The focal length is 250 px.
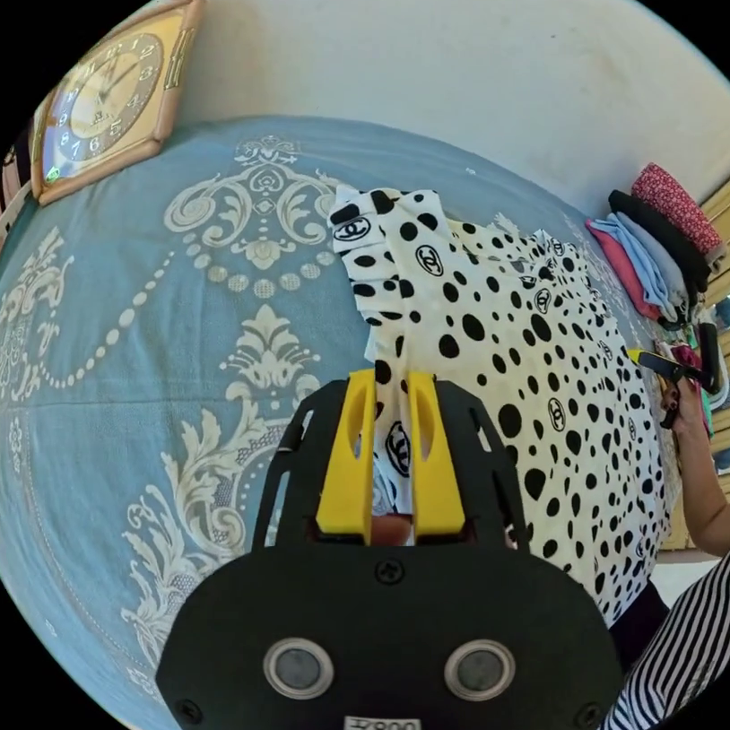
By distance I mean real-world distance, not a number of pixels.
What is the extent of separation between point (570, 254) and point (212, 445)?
1.993 feet

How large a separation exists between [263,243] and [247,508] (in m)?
0.234

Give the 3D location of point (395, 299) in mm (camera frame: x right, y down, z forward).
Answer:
(26, -57, 216)

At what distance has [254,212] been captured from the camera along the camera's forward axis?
24.1 centimetres

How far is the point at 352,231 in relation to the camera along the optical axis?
235 millimetres

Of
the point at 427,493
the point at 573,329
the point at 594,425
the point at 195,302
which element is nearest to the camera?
the point at 427,493

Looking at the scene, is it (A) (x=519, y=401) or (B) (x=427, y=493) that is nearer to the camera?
(B) (x=427, y=493)

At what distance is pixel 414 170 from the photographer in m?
0.347

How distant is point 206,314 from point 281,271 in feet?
0.254

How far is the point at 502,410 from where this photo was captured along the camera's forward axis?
208 millimetres

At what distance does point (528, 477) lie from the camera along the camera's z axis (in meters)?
0.187

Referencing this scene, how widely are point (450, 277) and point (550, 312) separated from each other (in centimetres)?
17.4

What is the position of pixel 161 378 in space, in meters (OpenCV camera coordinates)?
(-0.160, 0.008, 0.162)

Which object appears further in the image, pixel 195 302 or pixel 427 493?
pixel 195 302

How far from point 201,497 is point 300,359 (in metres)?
0.128

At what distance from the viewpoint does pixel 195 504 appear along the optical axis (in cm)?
13.8

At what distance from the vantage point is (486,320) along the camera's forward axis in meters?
0.247

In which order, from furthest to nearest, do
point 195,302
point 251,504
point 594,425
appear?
1. point 594,425
2. point 195,302
3. point 251,504

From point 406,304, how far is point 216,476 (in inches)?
7.97

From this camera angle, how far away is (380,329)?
0.206m

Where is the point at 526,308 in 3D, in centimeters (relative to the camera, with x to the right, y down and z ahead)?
(20.5, -7.5, 27.7)

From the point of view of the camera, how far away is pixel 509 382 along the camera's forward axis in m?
0.224

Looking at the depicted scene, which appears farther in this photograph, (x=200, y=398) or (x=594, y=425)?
(x=594, y=425)
